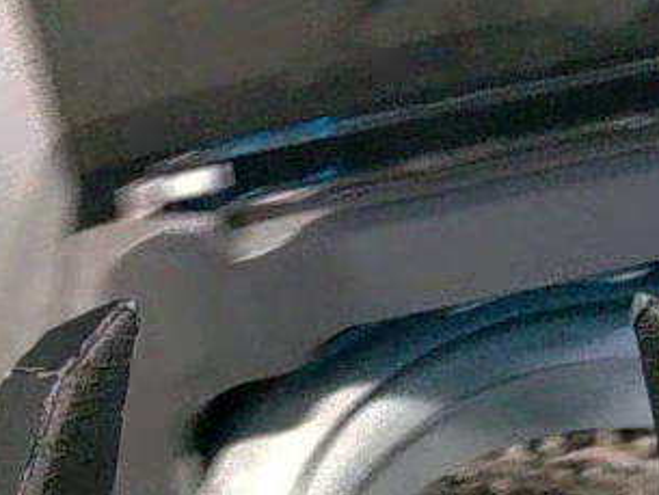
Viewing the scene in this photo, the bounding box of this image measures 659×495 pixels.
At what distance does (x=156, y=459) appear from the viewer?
14.65 inches

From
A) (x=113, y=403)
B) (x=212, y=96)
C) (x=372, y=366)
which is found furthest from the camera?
(x=372, y=366)

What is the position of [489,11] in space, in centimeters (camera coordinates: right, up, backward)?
(6.9, 10.3, -38.4)

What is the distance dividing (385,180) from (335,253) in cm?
4.0

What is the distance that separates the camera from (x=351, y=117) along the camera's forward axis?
0.39 metres

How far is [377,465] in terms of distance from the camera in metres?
0.49

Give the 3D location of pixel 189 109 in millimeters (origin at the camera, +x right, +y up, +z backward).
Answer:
(-61, 61, -380)

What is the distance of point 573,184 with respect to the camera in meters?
0.40

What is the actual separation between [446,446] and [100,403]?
17.61 inches

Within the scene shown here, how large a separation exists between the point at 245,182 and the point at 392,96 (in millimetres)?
78

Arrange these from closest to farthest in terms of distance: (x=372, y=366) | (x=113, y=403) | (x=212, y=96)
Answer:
1. (x=113, y=403)
2. (x=212, y=96)
3. (x=372, y=366)

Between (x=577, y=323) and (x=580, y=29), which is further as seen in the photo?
(x=577, y=323)

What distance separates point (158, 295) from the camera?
1.187 feet

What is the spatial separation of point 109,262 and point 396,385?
0.643ft

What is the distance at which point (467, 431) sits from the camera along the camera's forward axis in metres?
0.52

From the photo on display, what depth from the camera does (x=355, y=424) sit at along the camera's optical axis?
0.47 meters

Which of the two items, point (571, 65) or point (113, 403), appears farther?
point (571, 65)

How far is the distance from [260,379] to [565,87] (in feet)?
0.66

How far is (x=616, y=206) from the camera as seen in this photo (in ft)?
1.35

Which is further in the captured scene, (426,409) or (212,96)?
(426,409)

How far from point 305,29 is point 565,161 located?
128mm

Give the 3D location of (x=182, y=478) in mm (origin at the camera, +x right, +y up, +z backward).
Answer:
(-65, -102, -392)

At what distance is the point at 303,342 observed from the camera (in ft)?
1.37
